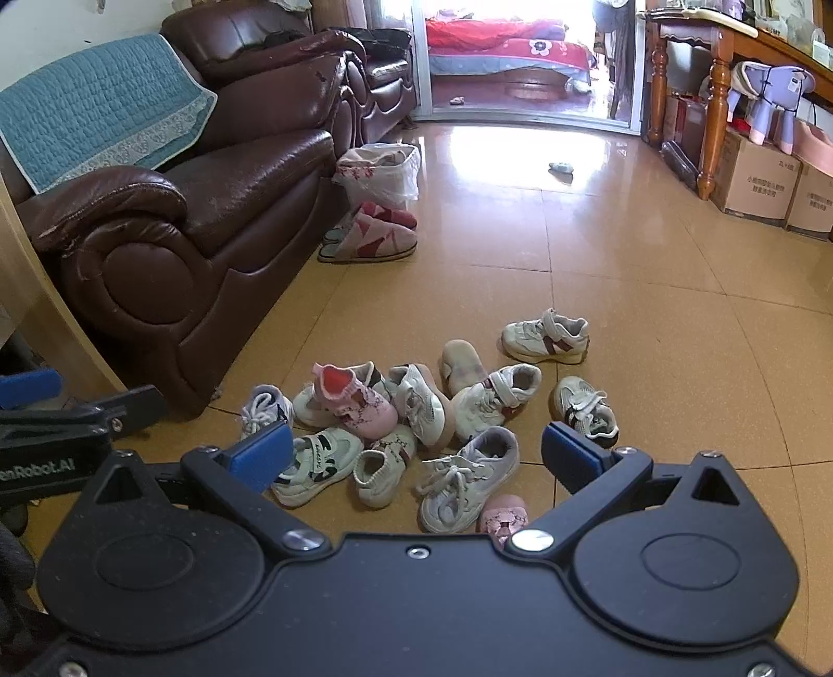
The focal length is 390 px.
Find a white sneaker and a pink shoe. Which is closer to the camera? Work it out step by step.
White sneaker: pixel (458, 485), depth ≈ 45.0 cm
Pink shoe: pixel (360, 408), depth ≈ 53.7 cm
Comparison: 45.0 < 53.7
Closer to the camera: white sneaker
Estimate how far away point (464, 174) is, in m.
1.308
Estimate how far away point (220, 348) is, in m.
0.672
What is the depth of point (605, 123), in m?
1.764
